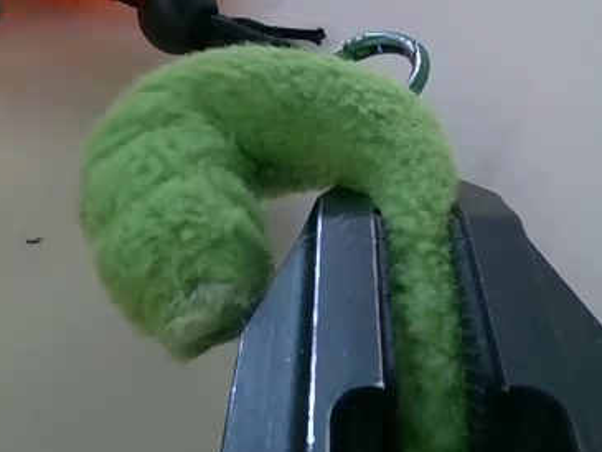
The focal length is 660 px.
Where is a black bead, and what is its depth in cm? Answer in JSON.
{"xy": [175, 5], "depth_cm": 14.3}
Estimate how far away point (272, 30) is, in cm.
16.8
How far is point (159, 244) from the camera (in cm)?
7.2
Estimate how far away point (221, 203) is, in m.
0.08
